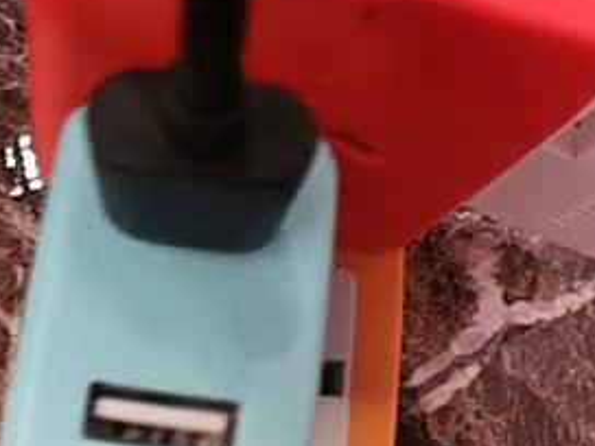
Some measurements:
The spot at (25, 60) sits 0.146 m from the camera.
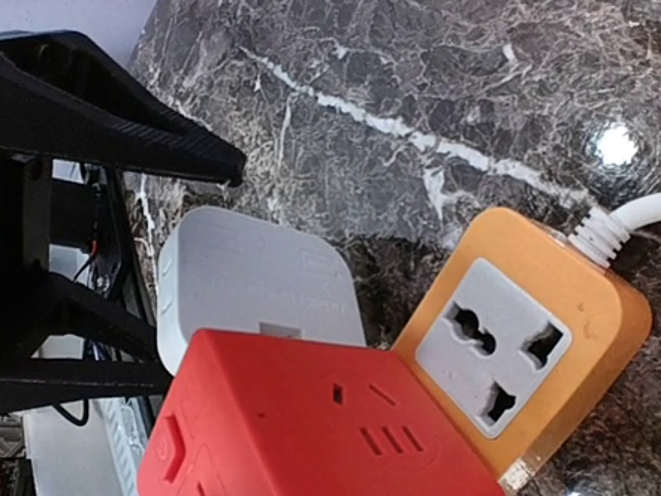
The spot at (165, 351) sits 0.125 m from the camera.
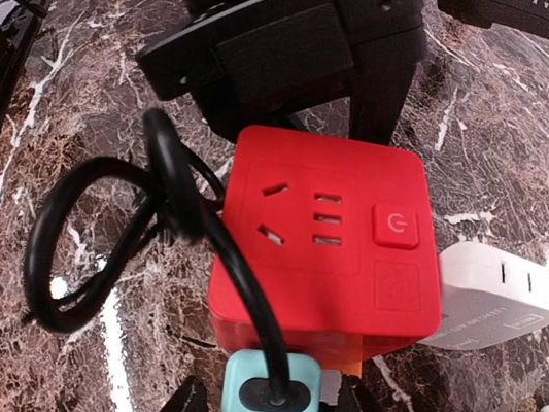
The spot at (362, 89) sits 0.097 m from the camera.
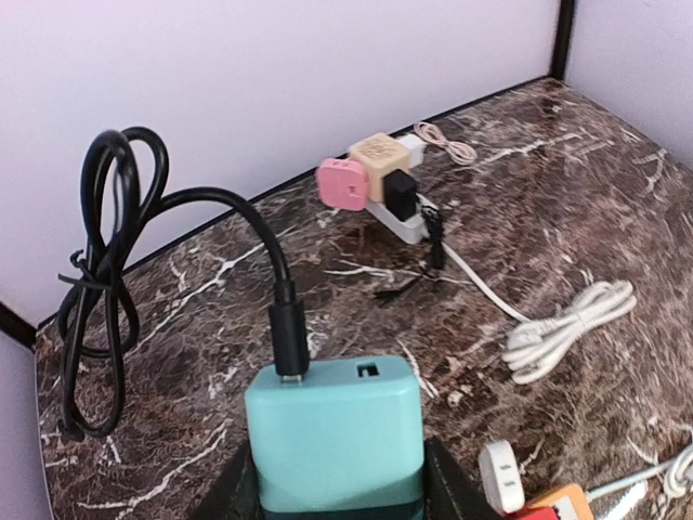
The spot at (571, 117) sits 0.554 m from the camera.
